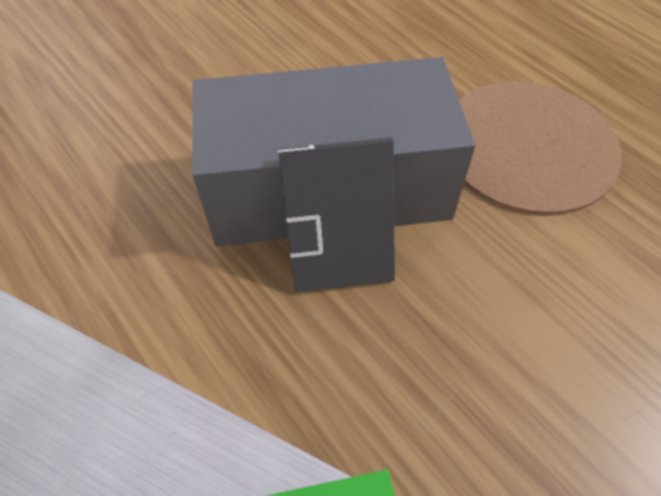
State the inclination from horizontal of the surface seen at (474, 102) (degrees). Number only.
0

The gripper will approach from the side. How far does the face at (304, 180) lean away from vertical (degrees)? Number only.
28

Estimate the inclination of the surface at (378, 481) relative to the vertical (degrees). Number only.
90

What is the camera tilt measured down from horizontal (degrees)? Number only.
57

